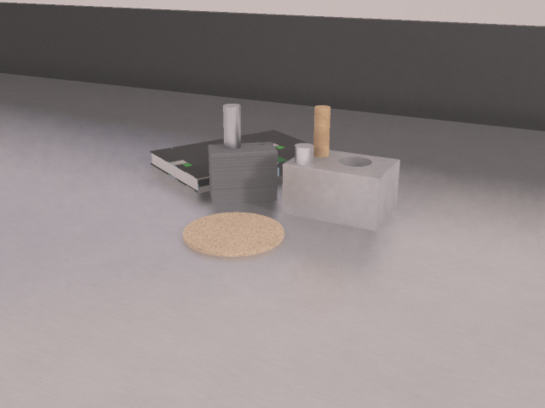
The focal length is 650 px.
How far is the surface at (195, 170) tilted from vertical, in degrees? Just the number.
89
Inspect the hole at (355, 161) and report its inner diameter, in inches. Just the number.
1.4
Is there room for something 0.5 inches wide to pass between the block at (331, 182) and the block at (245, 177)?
yes
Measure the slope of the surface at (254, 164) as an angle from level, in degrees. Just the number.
90
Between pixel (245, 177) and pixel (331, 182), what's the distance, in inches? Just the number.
4.2
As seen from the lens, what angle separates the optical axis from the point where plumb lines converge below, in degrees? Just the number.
69
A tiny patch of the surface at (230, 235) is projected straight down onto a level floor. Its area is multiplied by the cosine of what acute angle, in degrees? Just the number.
0
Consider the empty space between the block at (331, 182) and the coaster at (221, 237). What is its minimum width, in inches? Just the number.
1.0
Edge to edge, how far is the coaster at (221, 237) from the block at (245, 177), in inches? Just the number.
1.4
